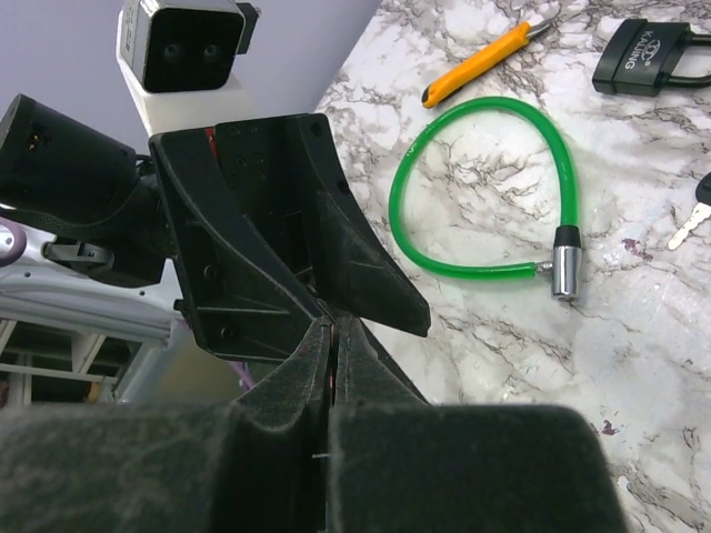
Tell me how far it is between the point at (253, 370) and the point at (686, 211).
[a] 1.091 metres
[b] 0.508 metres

b

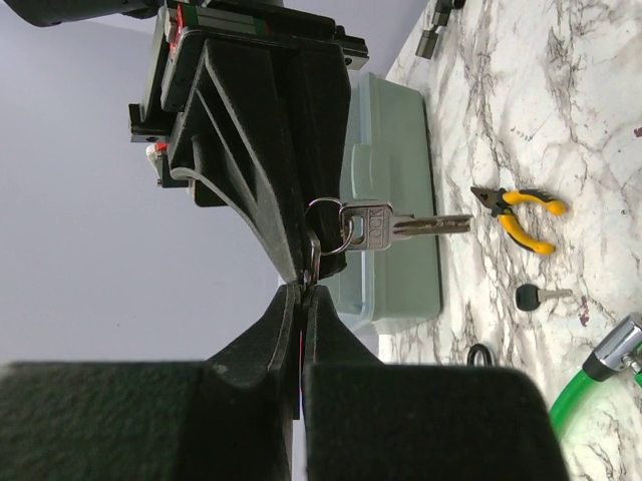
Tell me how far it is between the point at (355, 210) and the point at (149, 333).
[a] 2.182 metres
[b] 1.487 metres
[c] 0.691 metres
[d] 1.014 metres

c

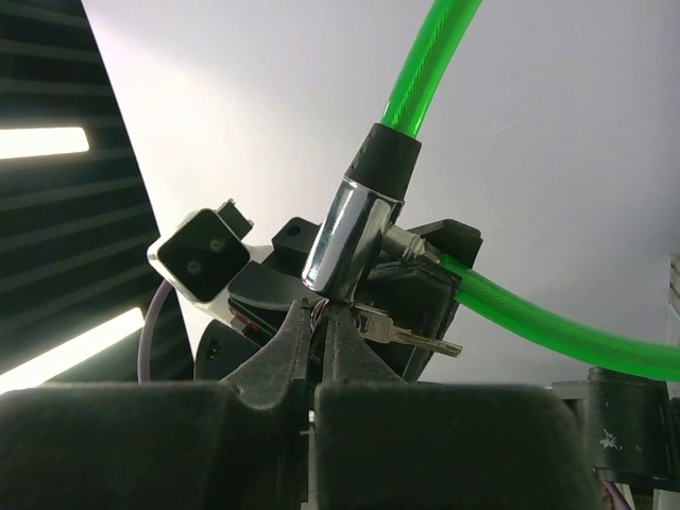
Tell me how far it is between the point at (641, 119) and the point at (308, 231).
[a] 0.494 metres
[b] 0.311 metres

a

